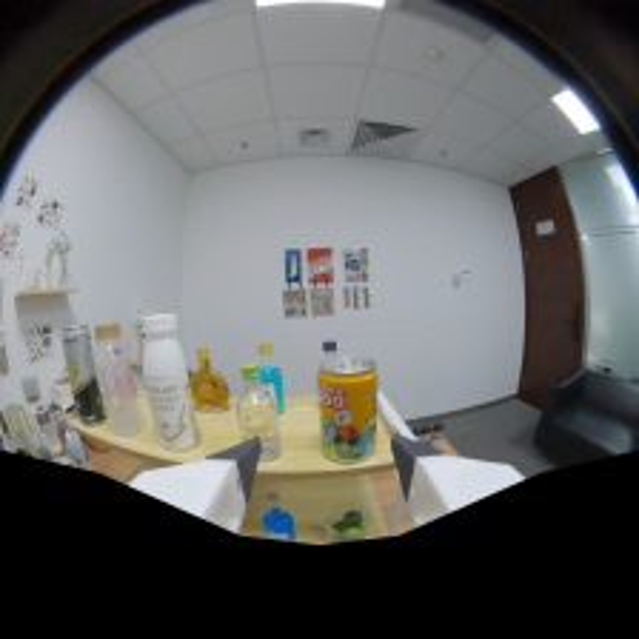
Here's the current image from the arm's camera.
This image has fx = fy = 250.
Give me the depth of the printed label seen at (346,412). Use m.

It's about 0.202 m away.

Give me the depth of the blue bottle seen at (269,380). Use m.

It's about 0.317 m away.

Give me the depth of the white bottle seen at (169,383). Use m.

It's about 0.211 m away.

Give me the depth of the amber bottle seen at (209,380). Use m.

It's about 0.323 m away.

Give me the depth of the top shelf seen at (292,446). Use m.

It's about 0.244 m away.

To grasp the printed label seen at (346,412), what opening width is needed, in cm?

roughly 4.6 cm

